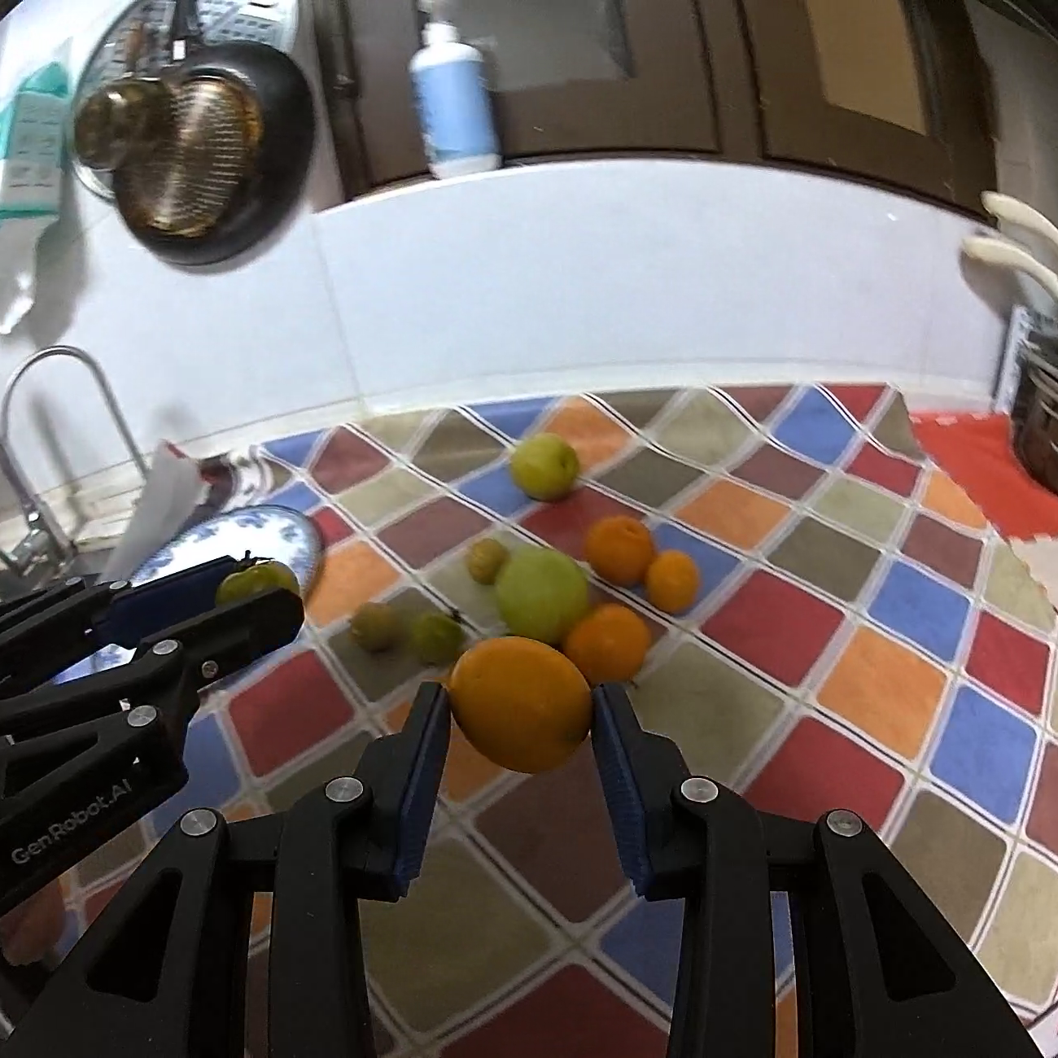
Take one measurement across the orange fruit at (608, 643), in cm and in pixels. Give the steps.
True size: about 3.5 cm
Endpoints: (587, 617), (635, 675)
Apparent size = sqrt((635 - 587)^2 + (675 - 617)^2) = 75 px
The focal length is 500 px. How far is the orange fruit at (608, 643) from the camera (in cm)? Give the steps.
Distance = focal length * true size / apparent size = 500 * 3.5 / 75 = 23.3 cm
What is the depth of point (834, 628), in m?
0.240
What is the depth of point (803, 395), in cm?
37.8
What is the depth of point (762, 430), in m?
0.393
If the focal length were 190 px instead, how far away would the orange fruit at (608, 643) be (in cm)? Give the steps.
Distance = focal length * true size / apparent size = 190 * 3.5 / 75 = 8.9 cm
